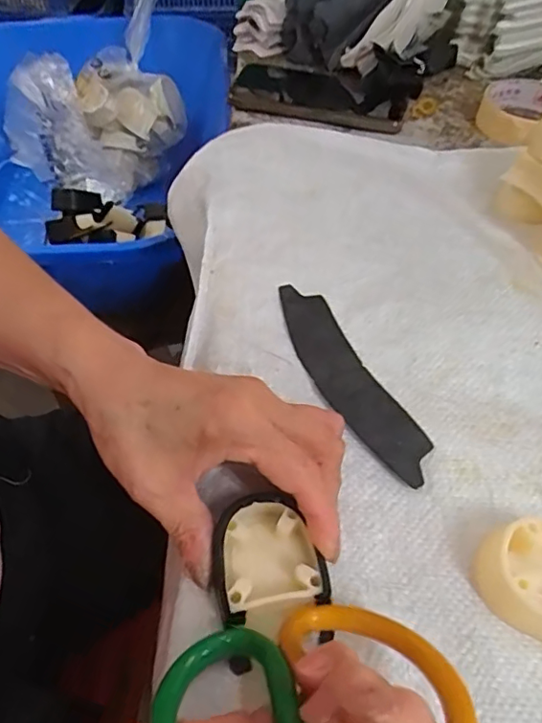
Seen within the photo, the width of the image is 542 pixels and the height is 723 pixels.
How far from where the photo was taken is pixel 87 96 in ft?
2.625

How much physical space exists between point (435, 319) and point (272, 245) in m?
0.126

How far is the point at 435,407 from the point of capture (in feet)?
0.976

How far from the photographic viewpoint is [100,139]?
0.796 metres

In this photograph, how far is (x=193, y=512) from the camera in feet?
0.753

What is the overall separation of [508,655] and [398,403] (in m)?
0.132

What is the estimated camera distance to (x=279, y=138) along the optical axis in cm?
45.6

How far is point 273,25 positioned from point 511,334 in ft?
1.476

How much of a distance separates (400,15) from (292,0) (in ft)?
0.353

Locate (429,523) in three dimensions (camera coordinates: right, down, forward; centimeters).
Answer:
(7.7, 8.0, 25.4)

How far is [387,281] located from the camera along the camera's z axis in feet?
1.195

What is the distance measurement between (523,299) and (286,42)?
41.9 cm

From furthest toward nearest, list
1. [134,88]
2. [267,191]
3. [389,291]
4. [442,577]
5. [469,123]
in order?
1. [134,88]
2. [469,123]
3. [267,191]
4. [389,291]
5. [442,577]

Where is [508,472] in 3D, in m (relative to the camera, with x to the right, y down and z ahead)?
(0.120, 0.057, 0.268)

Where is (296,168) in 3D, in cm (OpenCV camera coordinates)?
(2.0, -15.2, 44.3)

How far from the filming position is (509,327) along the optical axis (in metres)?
0.326

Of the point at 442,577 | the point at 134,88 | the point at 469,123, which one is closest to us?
the point at 442,577

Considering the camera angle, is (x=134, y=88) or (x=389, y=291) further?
(x=134, y=88)

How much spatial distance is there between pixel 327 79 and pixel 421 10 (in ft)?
0.358

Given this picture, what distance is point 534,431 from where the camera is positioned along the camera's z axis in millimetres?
288

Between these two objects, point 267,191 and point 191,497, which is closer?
point 191,497

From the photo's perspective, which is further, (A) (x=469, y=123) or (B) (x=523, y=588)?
(A) (x=469, y=123)

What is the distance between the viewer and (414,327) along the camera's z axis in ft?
1.104
